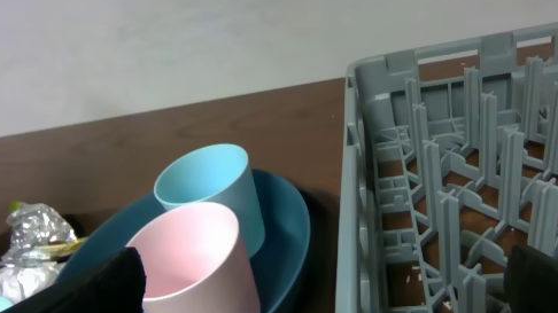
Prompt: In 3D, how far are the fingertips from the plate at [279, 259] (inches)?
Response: 8.8 in

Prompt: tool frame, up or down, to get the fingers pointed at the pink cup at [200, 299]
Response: down

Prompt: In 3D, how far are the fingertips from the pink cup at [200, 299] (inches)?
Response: 5.0 in

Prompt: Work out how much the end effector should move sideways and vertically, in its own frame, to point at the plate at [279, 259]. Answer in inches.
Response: left 1.2 in, down 5.7 in

